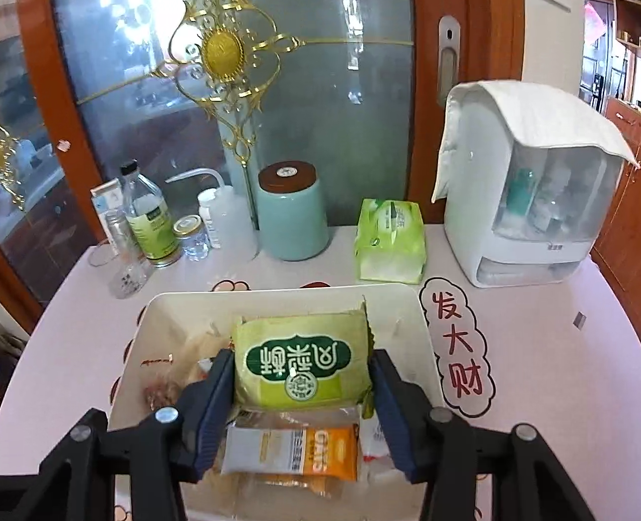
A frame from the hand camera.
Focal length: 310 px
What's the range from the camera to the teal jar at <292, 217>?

Roughly 43.7 centimeters.

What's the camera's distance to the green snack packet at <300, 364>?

Estimated at 10.0 centimeters.

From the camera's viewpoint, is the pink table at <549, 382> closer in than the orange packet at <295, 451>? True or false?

false

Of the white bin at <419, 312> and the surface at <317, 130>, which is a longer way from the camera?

I think the surface at <317, 130>.

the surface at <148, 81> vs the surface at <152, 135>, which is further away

Farther: the surface at <152, 135>

